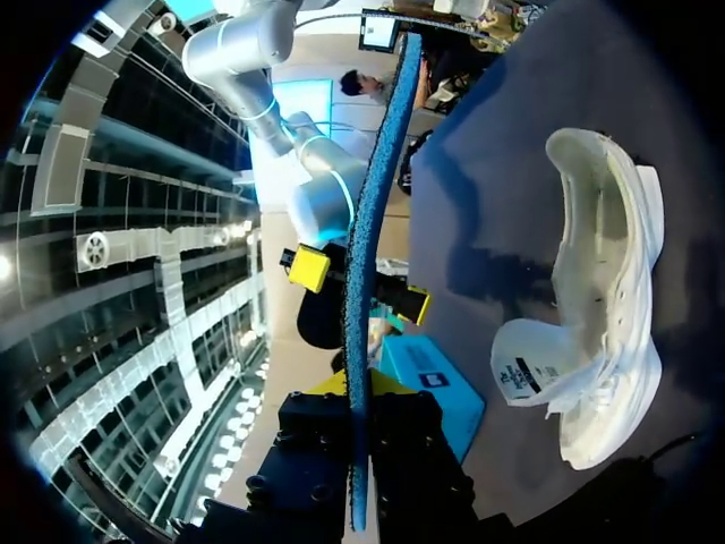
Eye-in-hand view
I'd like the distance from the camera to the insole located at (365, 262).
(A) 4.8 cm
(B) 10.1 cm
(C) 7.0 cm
C
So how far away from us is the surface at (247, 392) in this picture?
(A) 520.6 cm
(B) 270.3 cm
A
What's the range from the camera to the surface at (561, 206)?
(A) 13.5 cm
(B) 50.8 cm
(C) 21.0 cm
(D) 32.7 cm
C
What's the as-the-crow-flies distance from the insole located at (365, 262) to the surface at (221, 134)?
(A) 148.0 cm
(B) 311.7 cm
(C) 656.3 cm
C
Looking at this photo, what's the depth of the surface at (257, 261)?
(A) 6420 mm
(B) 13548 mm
A
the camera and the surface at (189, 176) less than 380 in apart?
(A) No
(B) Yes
B
